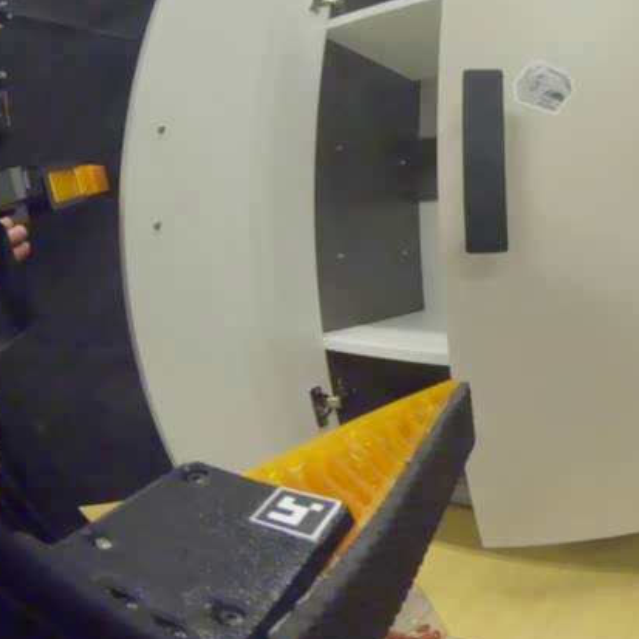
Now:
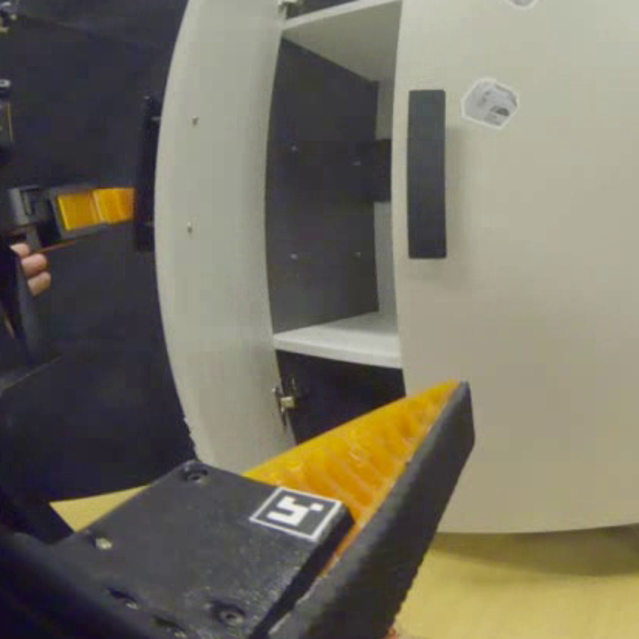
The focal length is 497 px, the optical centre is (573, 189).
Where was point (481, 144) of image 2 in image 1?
[539, 130]
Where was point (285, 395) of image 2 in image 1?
[331, 395]
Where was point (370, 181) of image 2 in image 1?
[415, 180]
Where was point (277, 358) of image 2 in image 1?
[327, 358]
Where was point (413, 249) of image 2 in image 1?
[471, 244]
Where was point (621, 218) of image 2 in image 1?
out of view
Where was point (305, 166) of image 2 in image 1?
[352, 165]
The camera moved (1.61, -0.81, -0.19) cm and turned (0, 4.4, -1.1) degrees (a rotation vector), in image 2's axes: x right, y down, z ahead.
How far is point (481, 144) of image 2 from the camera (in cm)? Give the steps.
In image 1: (539, 130)
Lens distortion: too large to triangulate
Depth by eye ≈ 42.6 cm
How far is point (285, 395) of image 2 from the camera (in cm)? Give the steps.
In image 1: (331, 395)
Lens distortion: too large to triangulate
Depth by eye ≈ 50.6 cm
